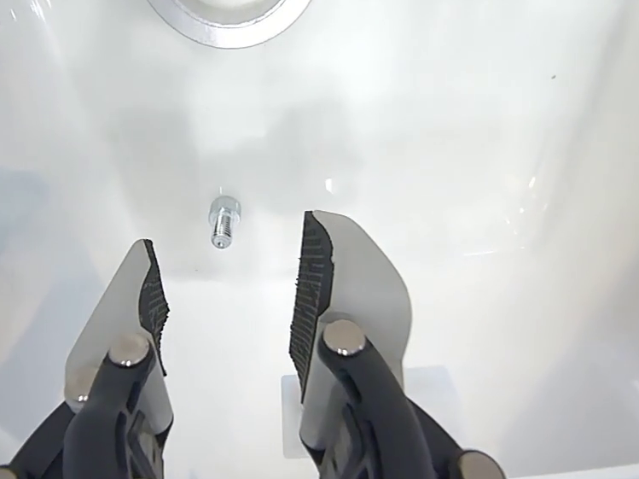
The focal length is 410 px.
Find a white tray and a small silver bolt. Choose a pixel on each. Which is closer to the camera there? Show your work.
White tray: pixel (589, 94), depth ≈ 13.4 cm
Small silver bolt: pixel (222, 224), depth ≈ 16.0 cm
Compare the depths: 13.4 < 16.0
Answer: white tray
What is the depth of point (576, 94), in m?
0.13
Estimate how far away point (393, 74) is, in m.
0.13
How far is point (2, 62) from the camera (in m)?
0.13
